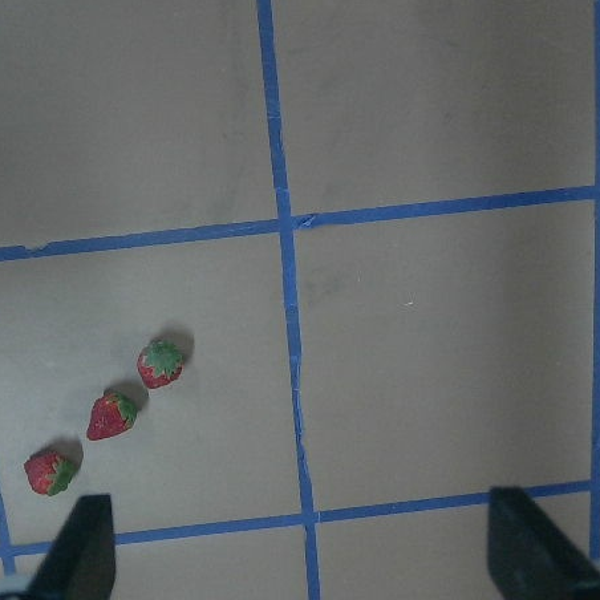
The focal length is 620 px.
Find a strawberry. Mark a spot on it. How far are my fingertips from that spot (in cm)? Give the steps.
Where the fingertips would meet: at (296, 505), depth ≈ 16.0 cm
Strawberry: at (158, 364), depth ≈ 44.6 cm
Forward = object depth - fingertip depth = 44.6 - 16.0 = 28.6 cm
Right of the fingertips ≈ -7.8 cm
Down from the fingertips ≈ 0.0 cm
Distance = √(forward² + right² + down²) = √(28.6² + (-7.8)² + 0.0²) = 29.6 cm
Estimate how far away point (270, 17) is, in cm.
42.5
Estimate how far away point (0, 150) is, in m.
0.434
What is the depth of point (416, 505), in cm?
49.4
